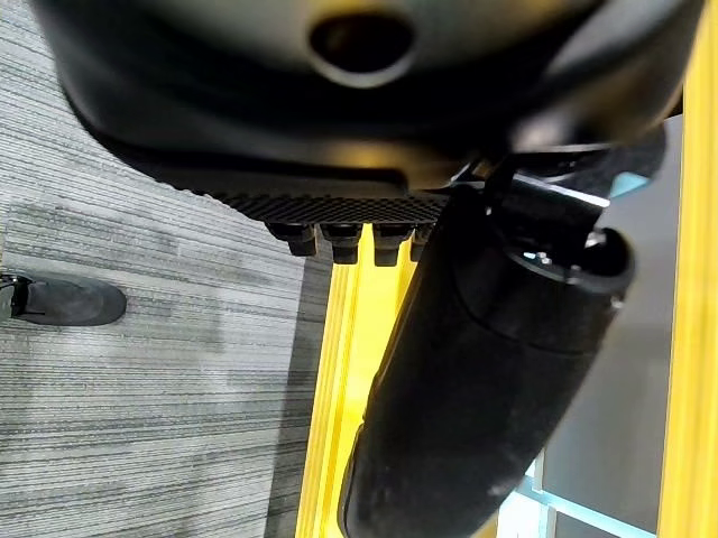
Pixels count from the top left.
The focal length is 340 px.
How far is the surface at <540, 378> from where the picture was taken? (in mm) The depth is 62mm.
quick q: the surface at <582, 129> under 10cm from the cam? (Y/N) Y
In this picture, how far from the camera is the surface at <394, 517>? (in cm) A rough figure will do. Looks like 8cm.
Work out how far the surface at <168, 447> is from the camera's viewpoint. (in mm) The camera is 516mm from the surface at <168, 447>.
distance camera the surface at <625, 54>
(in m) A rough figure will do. About 0.04m from the camera.
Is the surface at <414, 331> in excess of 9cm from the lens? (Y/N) N
